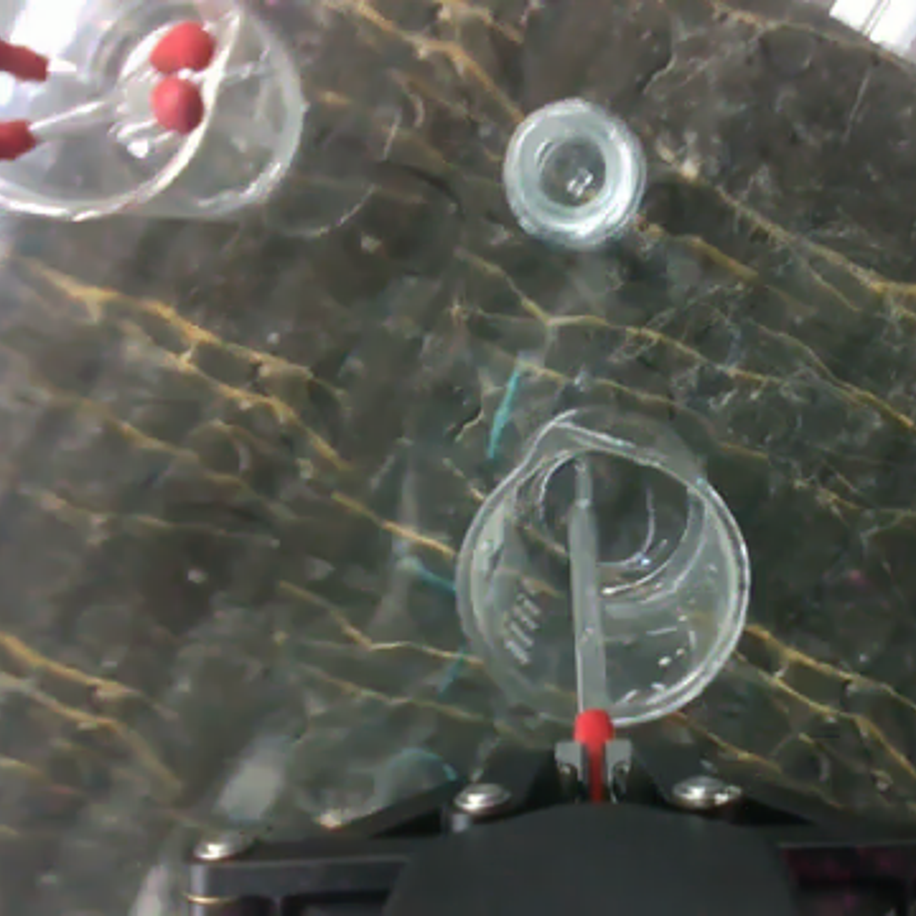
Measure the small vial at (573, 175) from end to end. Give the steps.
Physical size ≈ 4.7 cm
Opposite edges: (543, 237), (605, 112)
Apparent size = √((605 − 543)² + (237 − 112)²) = 140 px
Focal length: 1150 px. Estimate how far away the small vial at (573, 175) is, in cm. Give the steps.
Depth = focal length × physical size / apparent size = 1150 × 4.7 / 140 = 38.6 cm
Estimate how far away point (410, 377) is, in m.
0.434
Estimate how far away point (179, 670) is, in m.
0.455
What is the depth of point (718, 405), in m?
0.435
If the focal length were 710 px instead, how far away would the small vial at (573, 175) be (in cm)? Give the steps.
Depth = focal length × physical size / apparent size = 710 × 4.7 / 140 = 23.8 cm
